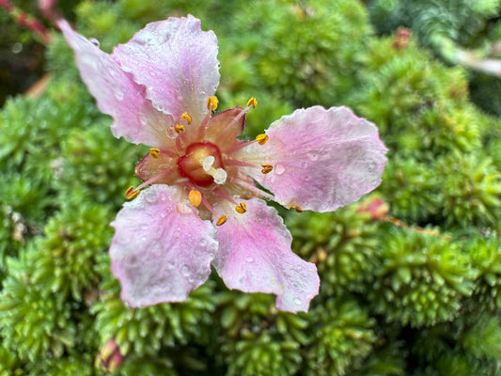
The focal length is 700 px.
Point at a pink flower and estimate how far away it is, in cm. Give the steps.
Pixel: (216, 171)
Edge pixels: (64, 22), (318, 287)
Size in pixels = √((318 − 64)² + (287 − 22)²) = 367 px
Physical size ≈ 2.0 cm
Depth = focal length × physical size / size in pixels = 700 × 2.0 / 367 = 3.8 cm
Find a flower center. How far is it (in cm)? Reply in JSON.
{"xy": [202, 164], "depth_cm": 3.9}
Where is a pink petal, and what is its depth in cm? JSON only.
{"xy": [320, 159], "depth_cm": 3.8}
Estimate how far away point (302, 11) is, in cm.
5.6
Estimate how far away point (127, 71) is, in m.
0.036
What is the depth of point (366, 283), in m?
0.048
